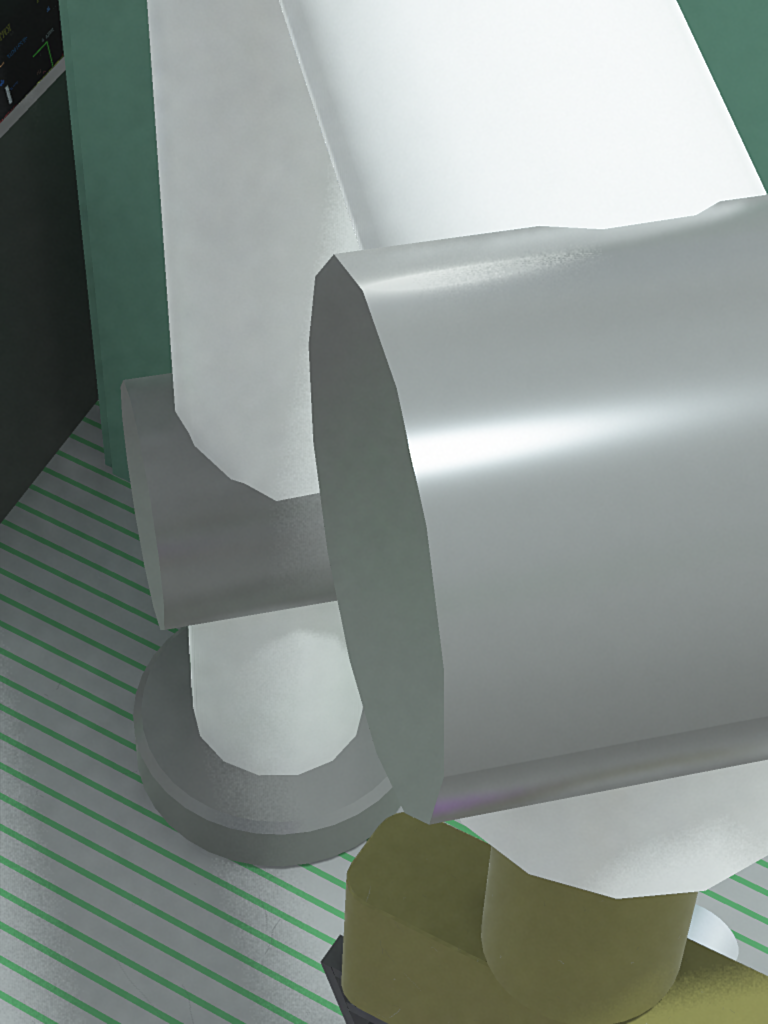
what is distance of the spot at pixel 201,66 to the camera
Options: 24.9 in | 105.9 in | 218.2 in | 51.4 in
24.9 in
How far from the camera would you say the spot at pixel 218,385 is?
Options: 59.1 in | 28.8 in
28.8 in
Depth reading at the spot at pixel 710,201?
Options: 14.2 in | 29.0 in | 10.0 in | 20.3 in
14.2 in
How far away does the spot at pixel 704,940 sit from the point where this was shot?
Options: 47.9 in | 24.2 in | 12.3 in | 94.6 in
24.2 in
Which of the spot at pixel 320,183 or the spot at pixel 239,801 is the shorter distance from the camera?
Options: the spot at pixel 320,183 | the spot at pixel 239,801
the spot at pixel 320,183
Taking 40 in as the threshold, is the spot at pixel 695,920 beyond it from the camera?
Options: Yes | No
No
How far off is the spot at pixel 218,385 from the spot at pixel 695,920?
Options: 2.9 in | 6.6 in | 4.3 in | 10.1 in
10.1 in
